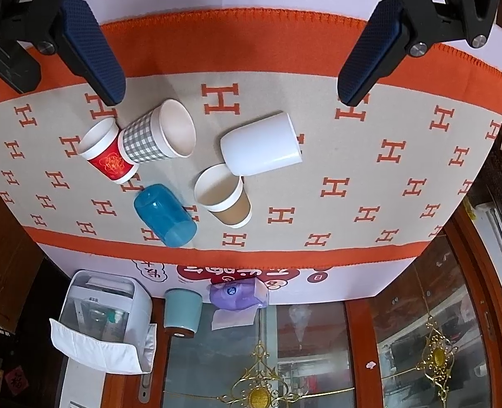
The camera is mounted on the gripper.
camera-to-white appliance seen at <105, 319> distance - 585 mm
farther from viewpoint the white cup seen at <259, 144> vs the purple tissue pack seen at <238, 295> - the purple tissue pack
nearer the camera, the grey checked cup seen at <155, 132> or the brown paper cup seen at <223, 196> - the grey checked cup
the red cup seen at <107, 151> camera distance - 285 mm
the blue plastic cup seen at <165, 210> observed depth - 390 mm
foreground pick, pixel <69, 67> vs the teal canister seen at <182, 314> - pixel <69, 67>
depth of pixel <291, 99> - 299 mm
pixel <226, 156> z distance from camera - 306 mm
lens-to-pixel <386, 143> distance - 346 mm
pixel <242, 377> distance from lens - 664 mm
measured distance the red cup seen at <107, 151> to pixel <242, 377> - 738 mm
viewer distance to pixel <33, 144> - 331 mm
